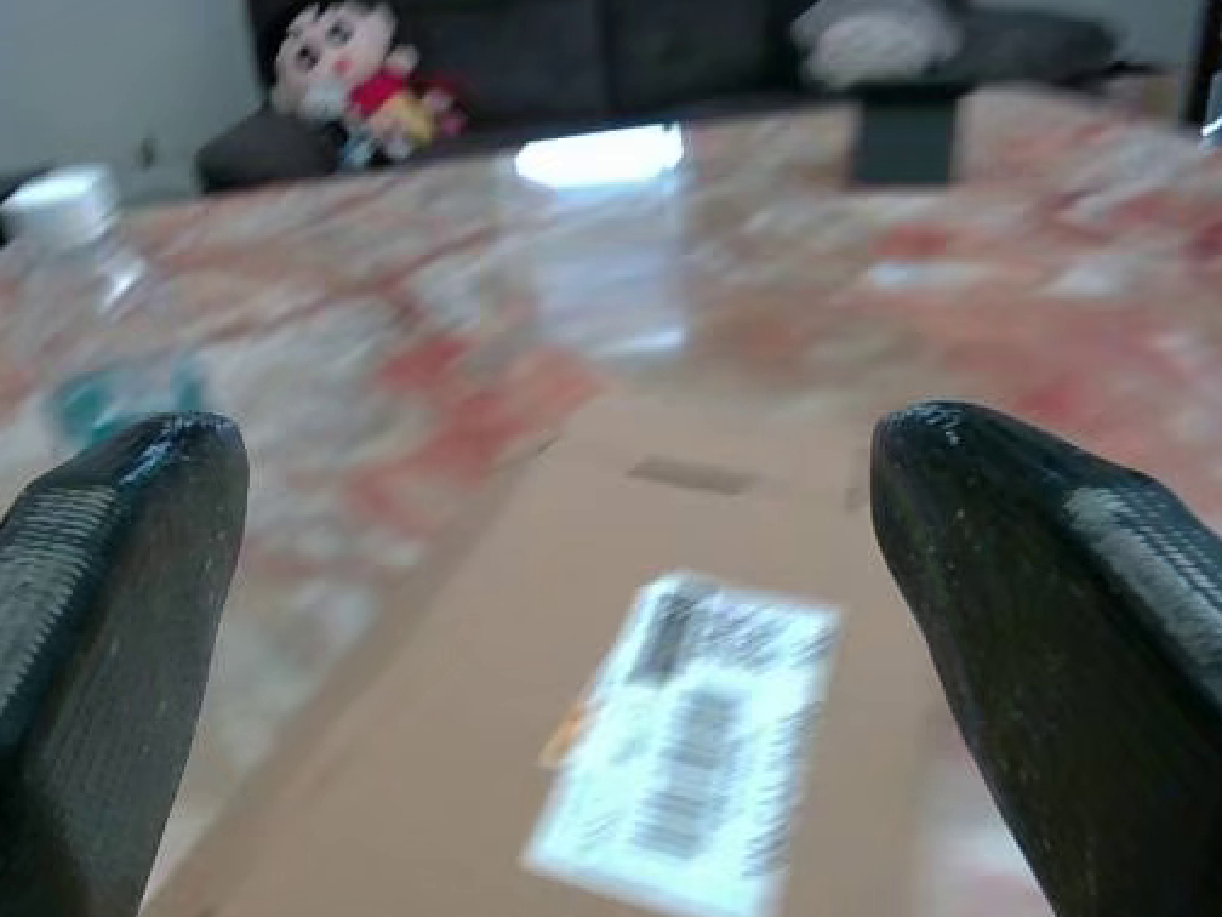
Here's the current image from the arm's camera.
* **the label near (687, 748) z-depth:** 23.9 centimeters
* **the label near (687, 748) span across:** 5.5 centimeters
